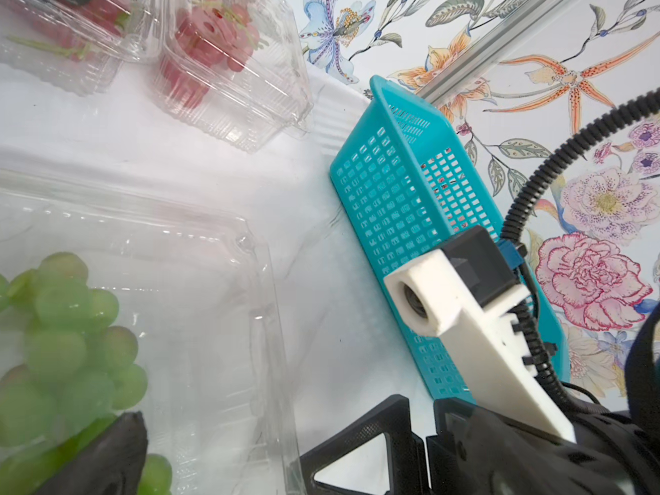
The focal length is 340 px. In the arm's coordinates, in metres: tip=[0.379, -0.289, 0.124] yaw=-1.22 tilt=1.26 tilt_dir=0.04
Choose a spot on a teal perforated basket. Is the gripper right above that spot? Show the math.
Teal perforated basket: at (410, 187)
Going straight down, the gripper lands at: (165, 465)
Gap right in the image ≈ 0.147 m
Gap up in the image ≈ 0.212 m
Image right, in the arm's axes = (cos(yaw), sin(yaw)) = (cos(-1.22), sin(-1.22)) = (0.344, -0.939)
Image up, in the arm's axes = (-sin(yaw), cos(yaw)) = (0.939, 0.344)
Move = gap right × image right + gap up × image up = 0.147 × (0.344, -0.939) + 0.212 × (0.939, 0.344) = (0.250, -0.065) m
Goal = tip + move = (0.379, -0.289) + (0.250, -0.065) = (0.629, -0.354) m
Distance to move = √(0.250² + (-0.065)²) = 0.258 m
Lined up (within 0.02 m)? 0.258 ≥ 0.02, so no
